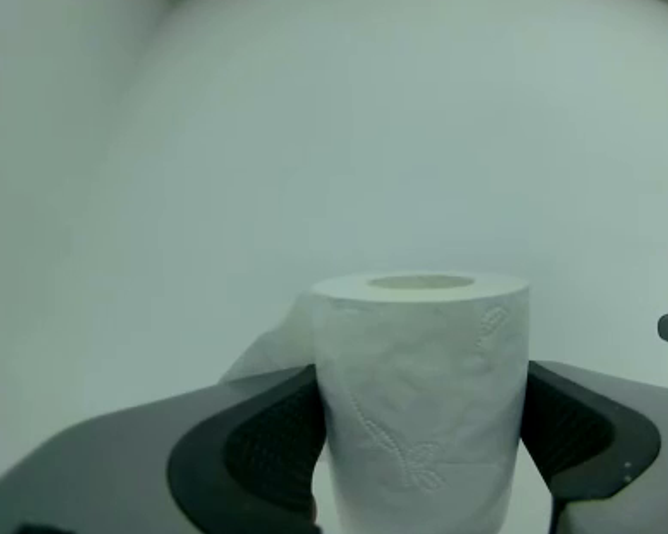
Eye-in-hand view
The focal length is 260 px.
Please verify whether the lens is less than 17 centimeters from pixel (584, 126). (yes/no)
No.
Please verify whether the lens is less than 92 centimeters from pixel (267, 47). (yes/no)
Yes.
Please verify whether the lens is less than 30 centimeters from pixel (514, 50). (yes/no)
No.
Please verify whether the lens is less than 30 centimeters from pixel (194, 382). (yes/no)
No.
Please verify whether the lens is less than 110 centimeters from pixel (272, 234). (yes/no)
Yes.
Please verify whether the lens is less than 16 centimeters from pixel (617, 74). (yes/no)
No.
